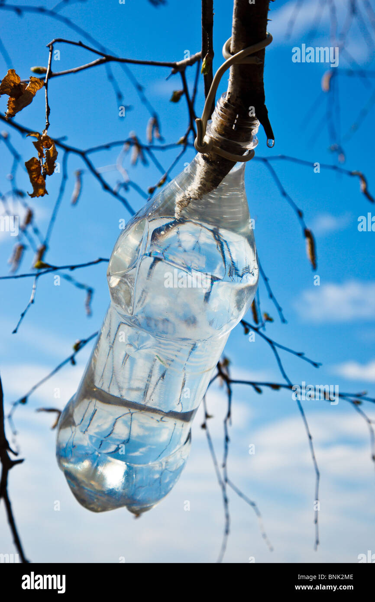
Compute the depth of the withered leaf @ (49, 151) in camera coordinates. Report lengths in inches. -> About 13.0 inches.
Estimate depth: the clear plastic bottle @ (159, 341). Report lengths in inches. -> About 14.4 inches.
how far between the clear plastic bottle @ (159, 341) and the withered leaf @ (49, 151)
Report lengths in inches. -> About 5.1 inches.
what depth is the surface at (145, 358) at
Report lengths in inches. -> About 14.6 inches.
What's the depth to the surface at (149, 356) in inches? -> About 14.6 inches.
